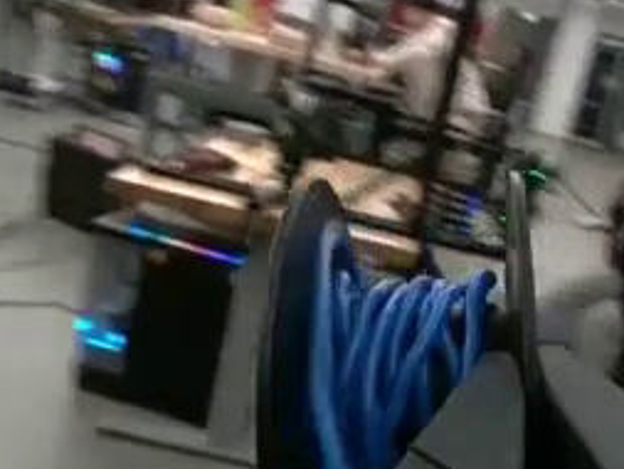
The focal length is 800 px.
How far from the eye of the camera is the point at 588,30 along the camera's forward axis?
5191 mm

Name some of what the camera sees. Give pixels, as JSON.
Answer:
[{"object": "spool", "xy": [516, 299]}]

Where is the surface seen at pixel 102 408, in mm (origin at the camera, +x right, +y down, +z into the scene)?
(-591, 504, 2436)

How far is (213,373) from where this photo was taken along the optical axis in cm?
232.6

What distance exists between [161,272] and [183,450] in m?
0.497

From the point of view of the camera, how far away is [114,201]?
212.1cm

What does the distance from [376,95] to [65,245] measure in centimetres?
146.0

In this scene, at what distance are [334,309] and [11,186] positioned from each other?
4291 mm

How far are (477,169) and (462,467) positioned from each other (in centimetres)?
280.8

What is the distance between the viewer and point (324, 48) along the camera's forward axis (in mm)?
3565

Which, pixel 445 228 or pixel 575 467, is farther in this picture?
pixel 445 228

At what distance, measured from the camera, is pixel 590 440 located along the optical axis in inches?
2.87

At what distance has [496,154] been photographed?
2.795 meters

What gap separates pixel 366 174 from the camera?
249.4cm

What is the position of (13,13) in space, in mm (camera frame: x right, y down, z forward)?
(-1976, -1495, 5831)

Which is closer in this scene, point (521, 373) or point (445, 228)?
point (521, 373)

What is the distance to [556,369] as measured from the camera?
92mm
